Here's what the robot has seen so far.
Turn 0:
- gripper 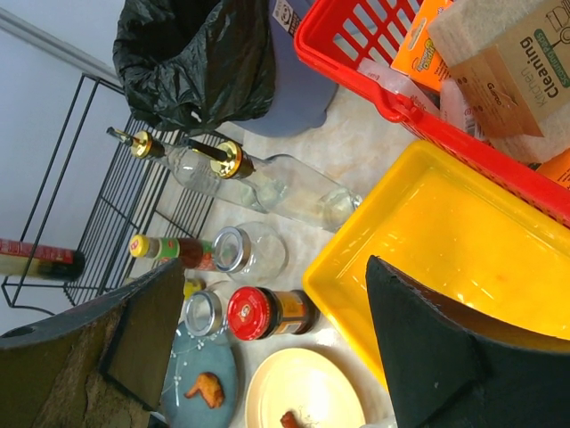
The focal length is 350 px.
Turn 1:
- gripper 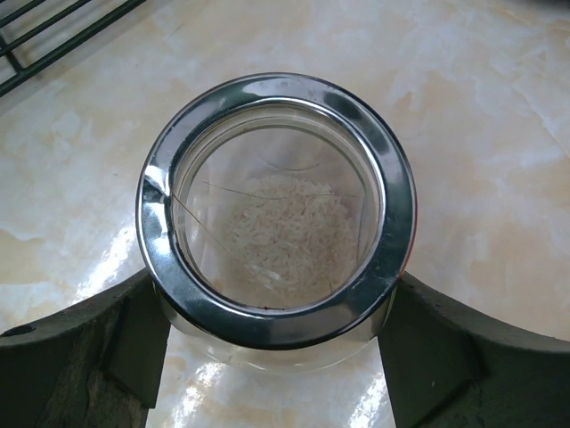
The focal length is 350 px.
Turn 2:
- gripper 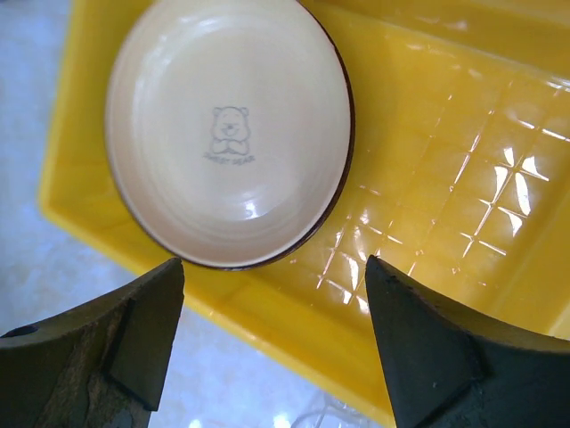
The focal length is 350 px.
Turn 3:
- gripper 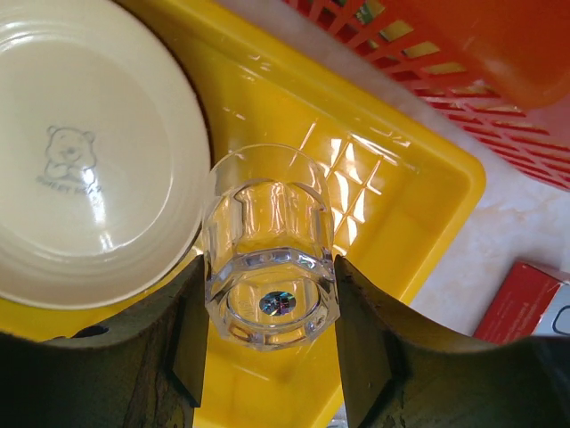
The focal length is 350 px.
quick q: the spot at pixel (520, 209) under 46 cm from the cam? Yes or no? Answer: yes
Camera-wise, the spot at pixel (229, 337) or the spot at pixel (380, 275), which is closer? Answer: The spot at pixel (229, 337) is closest.
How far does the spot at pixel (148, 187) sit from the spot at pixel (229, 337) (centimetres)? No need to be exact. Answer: Best guess: 14 cm.
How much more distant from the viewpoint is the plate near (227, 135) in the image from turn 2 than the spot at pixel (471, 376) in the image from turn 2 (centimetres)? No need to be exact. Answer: by 20 cm
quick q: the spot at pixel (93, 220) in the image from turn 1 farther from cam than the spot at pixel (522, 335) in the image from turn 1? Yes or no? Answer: yes
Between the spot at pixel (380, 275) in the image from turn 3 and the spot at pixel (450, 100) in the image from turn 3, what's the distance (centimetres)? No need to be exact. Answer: It's about 12 cm.
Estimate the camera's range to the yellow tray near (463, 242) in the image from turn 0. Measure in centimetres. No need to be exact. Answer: Around 43 cm.
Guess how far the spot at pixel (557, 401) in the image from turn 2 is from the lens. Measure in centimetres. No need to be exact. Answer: Roughly 5 cm from the viewpoint.
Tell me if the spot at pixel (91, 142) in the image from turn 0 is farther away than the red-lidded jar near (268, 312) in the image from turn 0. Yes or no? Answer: yes
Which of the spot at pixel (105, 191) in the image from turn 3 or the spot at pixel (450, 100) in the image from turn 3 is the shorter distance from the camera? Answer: Closer: the spot at pixel (450, 100) in the image from turn 3
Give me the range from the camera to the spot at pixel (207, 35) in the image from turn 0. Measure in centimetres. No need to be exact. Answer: 36 cm or so.
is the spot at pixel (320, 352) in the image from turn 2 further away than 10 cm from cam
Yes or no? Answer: yes
